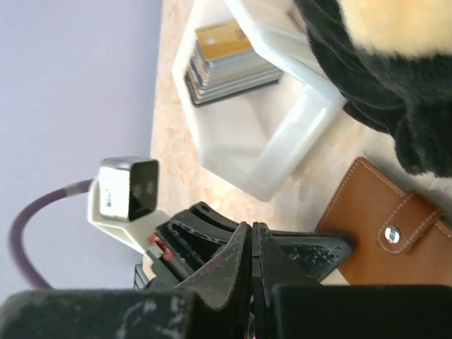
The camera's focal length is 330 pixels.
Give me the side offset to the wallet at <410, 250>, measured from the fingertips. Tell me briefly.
8.8 centimetres right.

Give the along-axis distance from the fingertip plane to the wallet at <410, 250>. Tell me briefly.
I'd say 1.0 centimetres.

